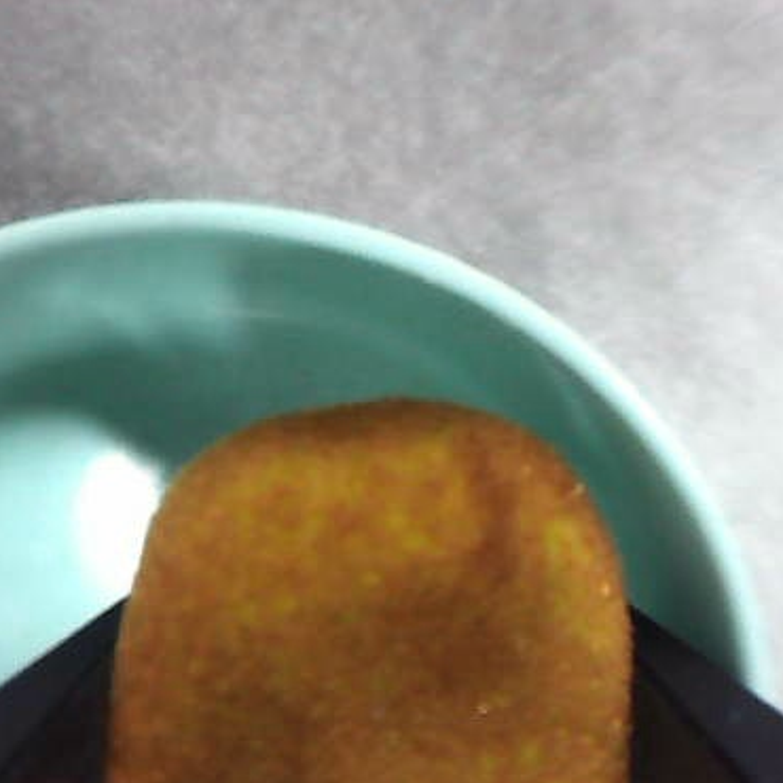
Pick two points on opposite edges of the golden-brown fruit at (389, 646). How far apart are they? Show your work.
True span ≈ 4.7 cm
Edge pixels: (119, 646), (629, 646)
Apparent span = 629 − 119 = 510 px
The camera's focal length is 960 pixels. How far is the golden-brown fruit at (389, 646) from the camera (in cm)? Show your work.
Depth = focal length × true span ÷ apparent span = 960 × 4.7 ÷ 510 = 8.8 cm
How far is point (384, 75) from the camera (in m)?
0.143
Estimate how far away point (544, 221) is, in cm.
14.9
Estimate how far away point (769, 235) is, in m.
0.150
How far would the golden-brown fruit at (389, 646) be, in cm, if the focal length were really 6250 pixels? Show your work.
Depth = focal length × true span ÷ apparent span = 6250 × 4.7 ÷ 510 = 57.6 cm
